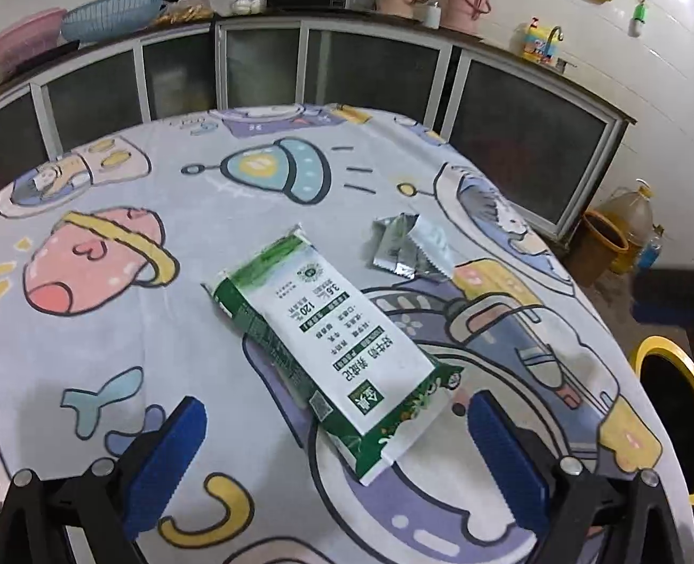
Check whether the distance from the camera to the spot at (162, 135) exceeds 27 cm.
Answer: yes
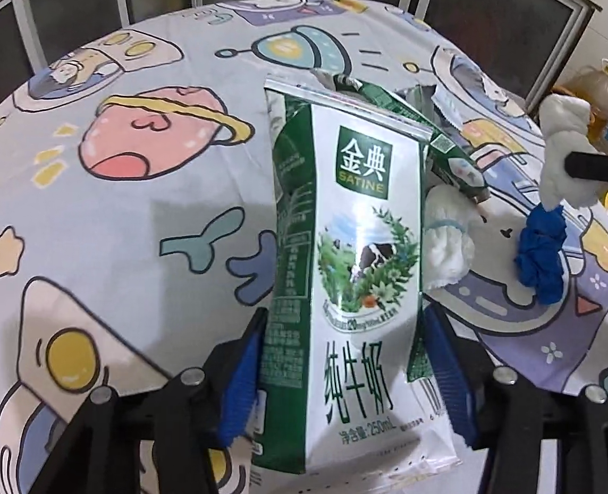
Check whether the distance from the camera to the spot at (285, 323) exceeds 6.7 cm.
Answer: yes
